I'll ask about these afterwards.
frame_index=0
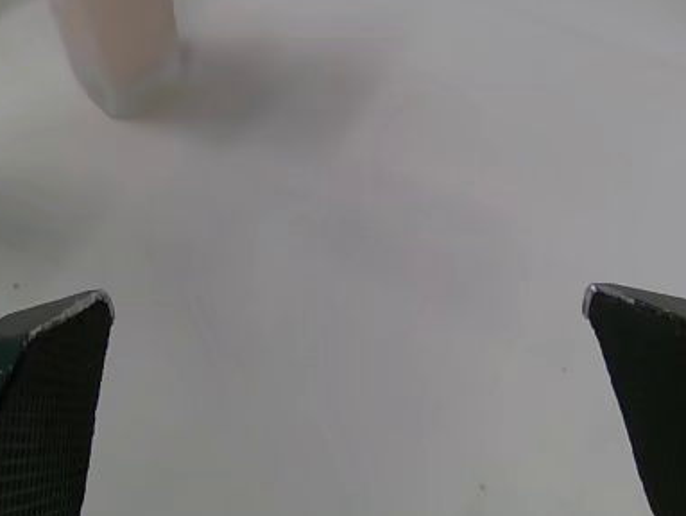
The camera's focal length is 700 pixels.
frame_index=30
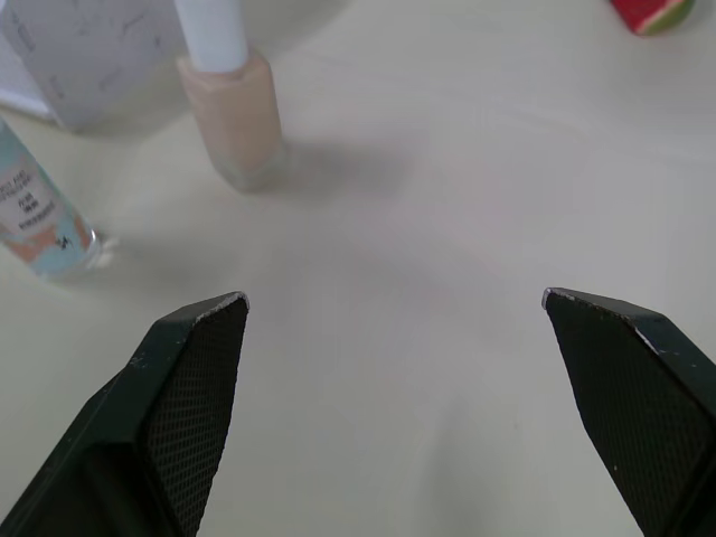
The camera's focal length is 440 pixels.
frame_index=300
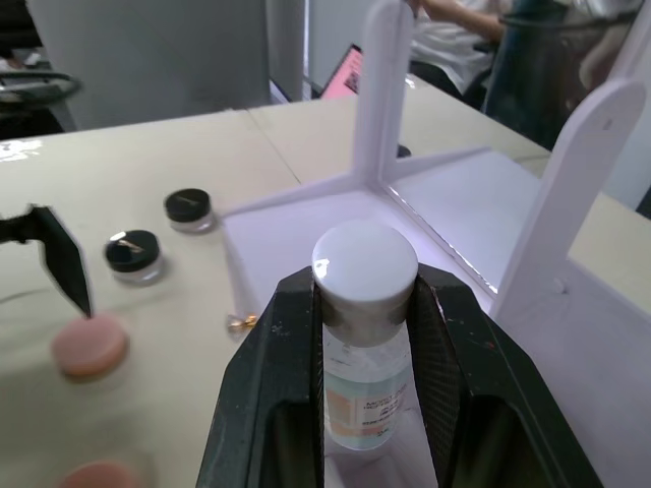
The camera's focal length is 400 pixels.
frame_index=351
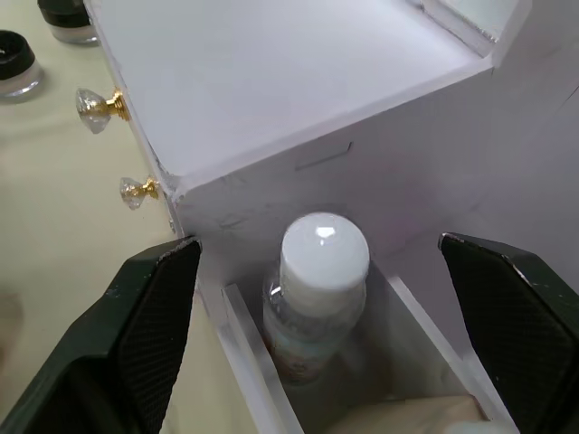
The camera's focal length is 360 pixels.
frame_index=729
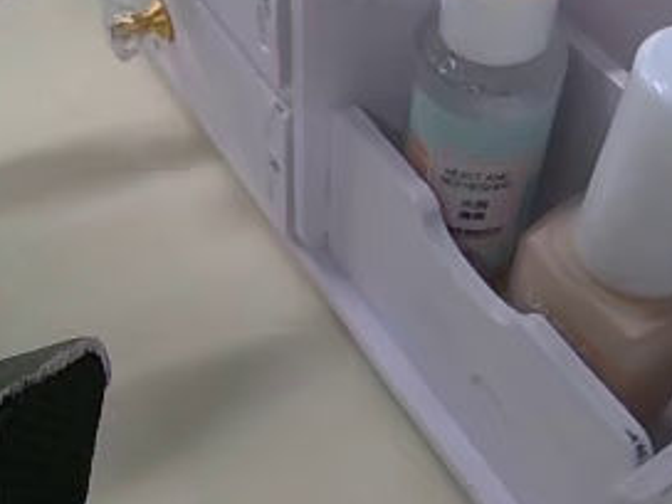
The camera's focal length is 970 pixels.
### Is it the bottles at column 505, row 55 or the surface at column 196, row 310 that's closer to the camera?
The bottles at column 505, row 55

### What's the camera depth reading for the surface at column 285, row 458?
23.3 centimeters

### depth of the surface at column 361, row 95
22.0 centimeters

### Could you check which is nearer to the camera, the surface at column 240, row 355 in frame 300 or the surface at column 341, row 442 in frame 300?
The surface at column 240, row 355 in frame 300

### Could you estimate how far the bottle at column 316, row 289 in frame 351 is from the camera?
8.3 centimeters

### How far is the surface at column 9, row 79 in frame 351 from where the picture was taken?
26.3 centimeters

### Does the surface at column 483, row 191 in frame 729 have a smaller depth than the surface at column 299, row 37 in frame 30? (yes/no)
Yes

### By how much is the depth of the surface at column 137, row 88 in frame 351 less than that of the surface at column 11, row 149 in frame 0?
11.8 centimeters

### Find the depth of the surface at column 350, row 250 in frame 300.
9.1 centimeters

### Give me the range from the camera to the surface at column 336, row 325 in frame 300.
9.0 centimeters

